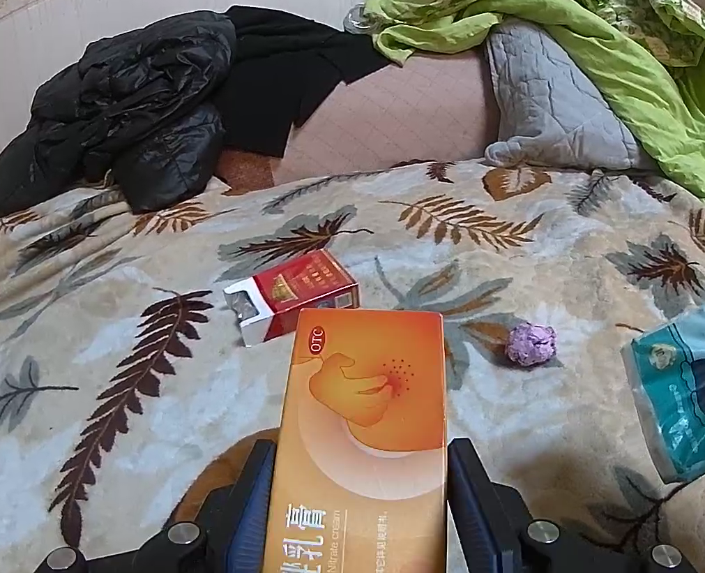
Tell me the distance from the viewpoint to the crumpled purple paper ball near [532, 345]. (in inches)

9.3 inches.

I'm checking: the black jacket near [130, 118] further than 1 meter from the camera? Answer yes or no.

No.

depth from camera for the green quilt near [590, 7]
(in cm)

61.3 centimeters.

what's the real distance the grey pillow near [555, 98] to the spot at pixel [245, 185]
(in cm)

50.6 centimeters.

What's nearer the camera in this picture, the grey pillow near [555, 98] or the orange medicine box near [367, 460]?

The orange medicine box.

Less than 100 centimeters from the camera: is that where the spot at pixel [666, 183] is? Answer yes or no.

Yes.

